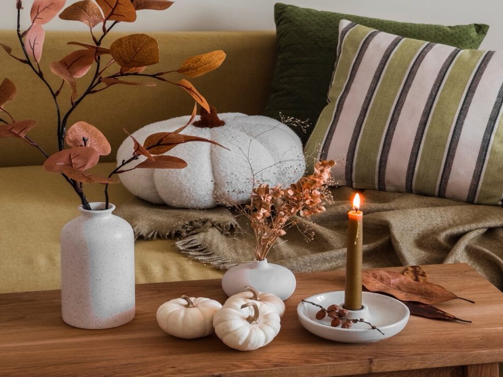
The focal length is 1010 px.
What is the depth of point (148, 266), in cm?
168.4
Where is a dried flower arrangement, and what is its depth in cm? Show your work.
Position in the image: (286, 207)
Opposite edges: (254, 232), (334, 164)
Size in pixels = sqrt((334 - 254)^2 + (232 - 164)^2) = 105 px
True size: about 14.3 cm
Distance from the camera = focal length * true size / size in pixels = 1010 * 14.3 / 105 = 137.6 cm
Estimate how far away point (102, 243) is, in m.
1.273
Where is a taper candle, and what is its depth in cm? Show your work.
Position in the image: (354, 257)
Opposite edges: (352, 309), (356, 193)
Size in pixels = sqrt((356 - 352)^2 + (309 - 193)^2) = 116 px
True size: about 14.2 cm
Distance from the camera = focal length * true size / size in pixels = 1010 * 14.2 / 116 = 123.6 cm
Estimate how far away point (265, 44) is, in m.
2.397
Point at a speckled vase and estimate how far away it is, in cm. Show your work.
Position in the image: (97, 269)
Opposite edges: (97, 202), (97, 327)
Size in pixels = 327 - 202 = 125 px
True size: about 15.9 cm
Distance from the camera = focal length * true size / size in pixels = 1010 * 15.9 / 125 = 128.5 cm
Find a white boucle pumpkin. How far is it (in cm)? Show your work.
Position in the image: (217, 162)
Opposite edges: (119, 177), (302, 147)
Size in pixels = sqrt((302 - 119)^2 + (177 - 147)^2) = 185 px
True size: about 34.8 cm
Distance from the camera = focal length * true size / size in pixels = 1010 * 34.8 / 185 = 190.0 cm
